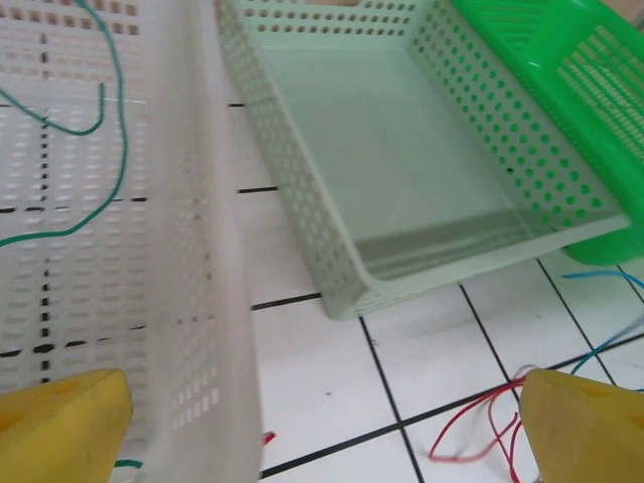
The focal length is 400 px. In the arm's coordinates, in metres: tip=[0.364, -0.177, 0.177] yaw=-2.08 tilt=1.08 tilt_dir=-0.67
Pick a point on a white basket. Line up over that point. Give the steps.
White basket: pixel (139, 294)
Where the gripper would land: (274, 431)
Error right in the picture ≈ -0.075 m
Error up in the picture ≈ 0.092 m
Picture right, in the arm's axes = (cos(yaw), sin(yaw)) = (cos(-2.08), sin(-2.08)) = (-0.487, -0.873)
Picture up, in the arm's axes = (-sin(yaw), cos(yaw)) = (0.873, -0.487)
Move = error right · picture right + error up · picture up = -0.075 · (-0.487, -0.873) + 0.092 · (0.873, -0.487) = (0.117, 0.021) m
New position = tip + move = (0.364, -0.177) + (0.117, 0.021) = (0.481, -0.156) m
Distance to move = √(0.117² + 0.021²) = 0.119 m
Already lined up (within 0.02 m)? 0.119 ≥ 0.02, so no
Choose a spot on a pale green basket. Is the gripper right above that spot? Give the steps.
Pale green basket: pixel (424, 175)
Where the gripper would land: (274, 431)
Error right in the picture ≈ 0.149 m
Error up in the picture ≈ 0.250 m
Picture right, in the arm's axes = (cos(yaw), sin(yaw)) = (cos(-2.08), sin(-2.08)) = (-0.487, -0.873)
Picture up, in the arm's axes = (-sin(yaw), cos(yaw)) = (0.873, -0.487)
Move = error right · picture right + error up · picture up = 0.149 · (-0.487, -0.873) + 0.250 · (0.873, -0.487) = (0.146, -0.252) m
New position = tip + move = (0.364, -0.177) + (0.146, -0.252) = (0.510, -0.429) m
Distance to move = √(0.146² + (-0.252)²) = 0.291 m
Lined up (within 0.02 m)? 0.291 ≥ 0.02, so no
